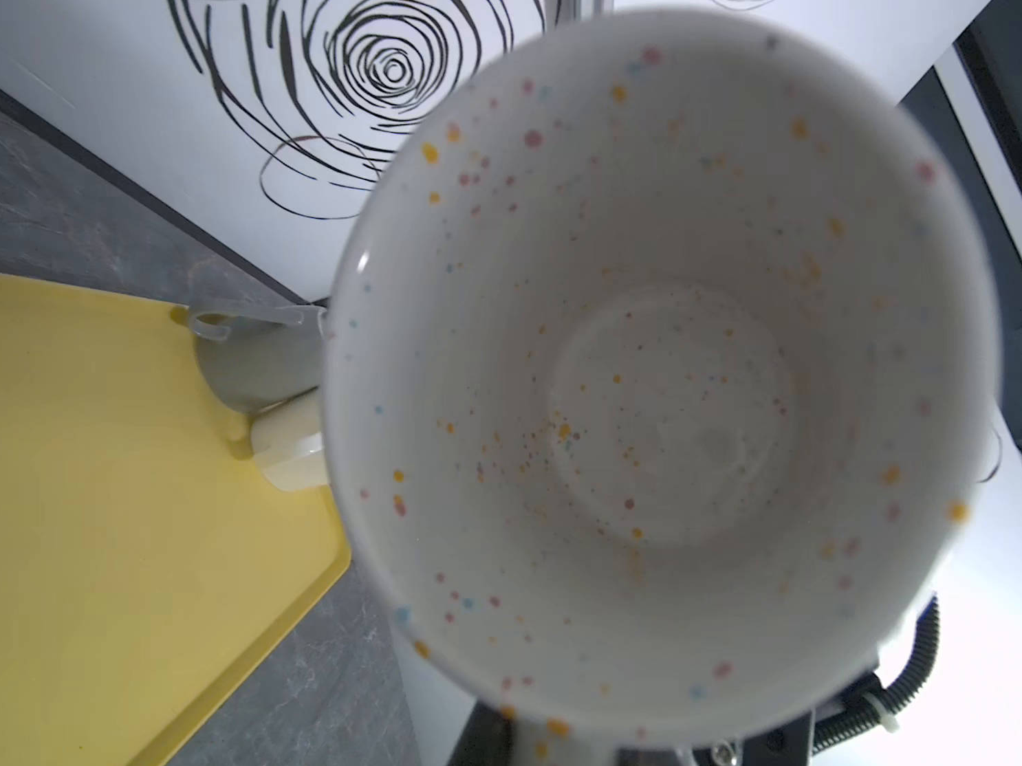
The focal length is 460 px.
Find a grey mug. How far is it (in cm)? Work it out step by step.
Position in the image: (259, 344)
Endpoints: (250, 413), (257, 304)
Span in the image = sqrt((257 - 250)**2 + (413 - 304)**2) = 109 px
Actual span ~ 9.7 cm
Depth = focal length * actual span / span in the image = 460 * 9.7 / 109 = 40.9 cm
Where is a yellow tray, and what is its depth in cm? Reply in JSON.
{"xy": [117, 567], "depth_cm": 27.8}
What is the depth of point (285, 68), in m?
0.380
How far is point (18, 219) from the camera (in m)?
0.287
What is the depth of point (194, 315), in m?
0.375
